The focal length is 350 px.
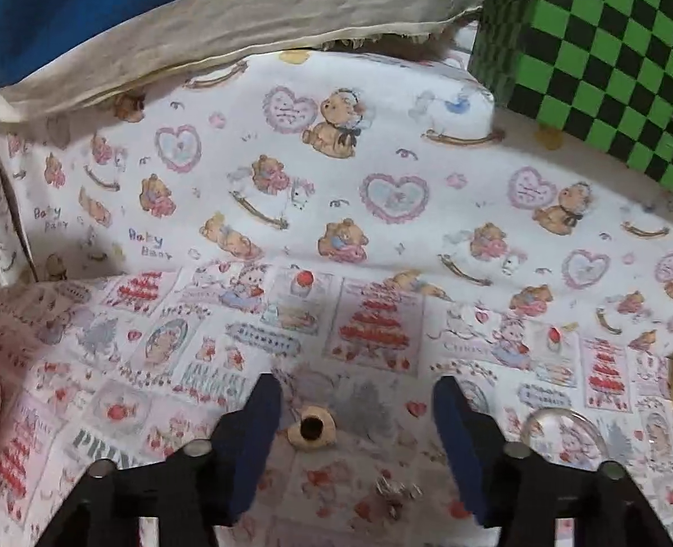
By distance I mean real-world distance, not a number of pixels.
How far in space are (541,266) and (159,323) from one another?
24.3cm

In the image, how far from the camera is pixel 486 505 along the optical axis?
58mm

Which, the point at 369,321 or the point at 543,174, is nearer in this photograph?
the point at 543,174

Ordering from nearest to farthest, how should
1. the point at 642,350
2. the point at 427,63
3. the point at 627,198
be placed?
the point at 627,198
the point at 427,63
the point at 642,350

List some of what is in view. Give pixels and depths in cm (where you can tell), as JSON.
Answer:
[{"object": "clear bangle", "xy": [564, 432]}, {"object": "small silver jewel", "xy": [396, 494], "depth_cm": 12.7}]

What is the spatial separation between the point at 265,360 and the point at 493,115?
17.1cm

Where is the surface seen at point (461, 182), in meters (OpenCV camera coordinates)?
(0.064, -0.048, 0.167)

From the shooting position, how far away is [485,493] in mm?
61

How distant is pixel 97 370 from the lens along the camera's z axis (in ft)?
0.539

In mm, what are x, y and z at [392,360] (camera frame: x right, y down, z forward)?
(31, 48, 186)

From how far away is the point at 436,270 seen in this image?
206mm

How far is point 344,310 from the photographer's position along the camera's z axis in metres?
0.209

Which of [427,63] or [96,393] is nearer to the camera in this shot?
[96,393]

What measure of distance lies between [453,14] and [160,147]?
20.0 centimetres

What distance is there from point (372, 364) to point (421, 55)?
19.4 centimetres

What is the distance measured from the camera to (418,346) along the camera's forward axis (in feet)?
0.634

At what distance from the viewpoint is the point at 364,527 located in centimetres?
11.4

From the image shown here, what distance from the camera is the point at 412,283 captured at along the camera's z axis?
0.705 ft
